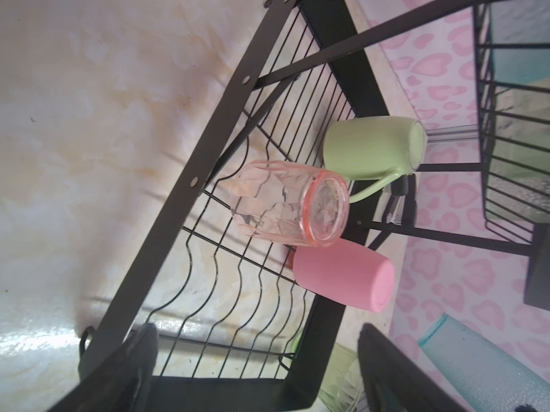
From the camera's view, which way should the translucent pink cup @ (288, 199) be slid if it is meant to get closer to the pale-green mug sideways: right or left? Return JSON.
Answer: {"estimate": "right"}
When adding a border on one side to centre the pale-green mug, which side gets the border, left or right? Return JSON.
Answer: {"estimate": "right"}
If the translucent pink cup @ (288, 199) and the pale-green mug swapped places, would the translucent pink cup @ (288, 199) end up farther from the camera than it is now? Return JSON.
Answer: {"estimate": "yes"}
